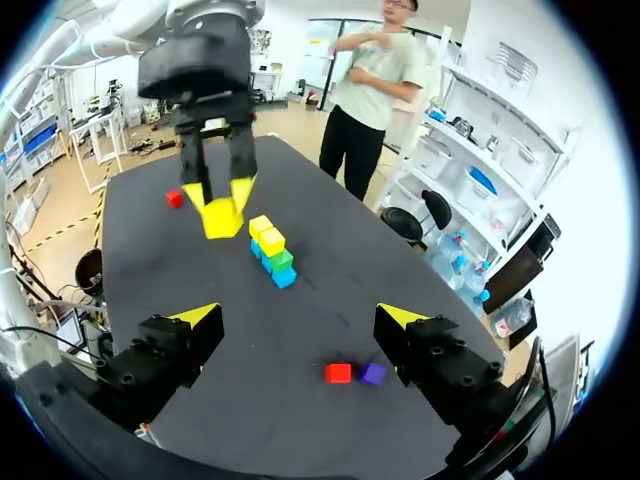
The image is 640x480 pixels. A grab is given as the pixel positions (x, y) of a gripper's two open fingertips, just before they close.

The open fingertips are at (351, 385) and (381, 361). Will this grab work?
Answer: Yes

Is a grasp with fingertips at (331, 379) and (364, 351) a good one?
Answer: No

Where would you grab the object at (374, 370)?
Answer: [[359, 390], [377, 361]]

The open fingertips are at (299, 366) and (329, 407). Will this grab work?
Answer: No

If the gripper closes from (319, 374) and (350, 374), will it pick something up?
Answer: Yes

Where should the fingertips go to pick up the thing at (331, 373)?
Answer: [[334, 391], [335, 358]]

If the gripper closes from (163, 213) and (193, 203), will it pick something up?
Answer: No

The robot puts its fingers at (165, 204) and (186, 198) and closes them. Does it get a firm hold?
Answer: Yes

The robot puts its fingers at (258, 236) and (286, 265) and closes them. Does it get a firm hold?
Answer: No

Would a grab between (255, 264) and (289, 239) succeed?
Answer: Yes

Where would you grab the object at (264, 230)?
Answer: [[254, 263], [284, 234]]

